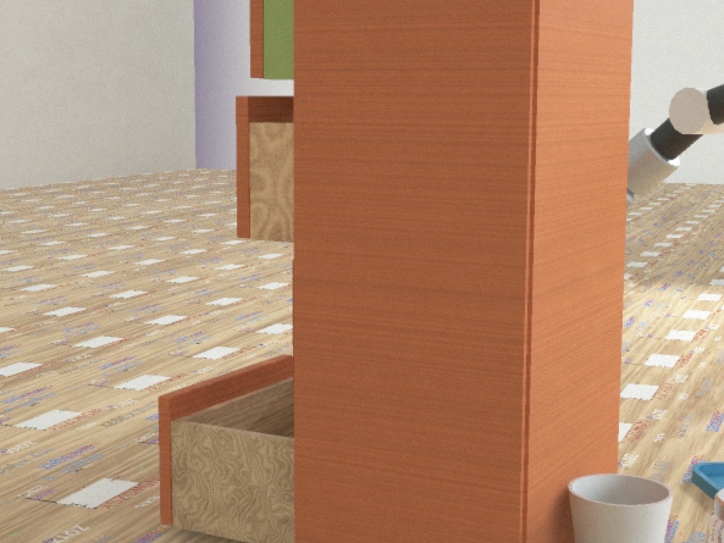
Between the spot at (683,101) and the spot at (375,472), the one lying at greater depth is the spot at (683,101).
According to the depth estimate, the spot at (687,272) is 2.78 meters from the camera.
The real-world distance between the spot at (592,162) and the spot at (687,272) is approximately 1.87 meters.
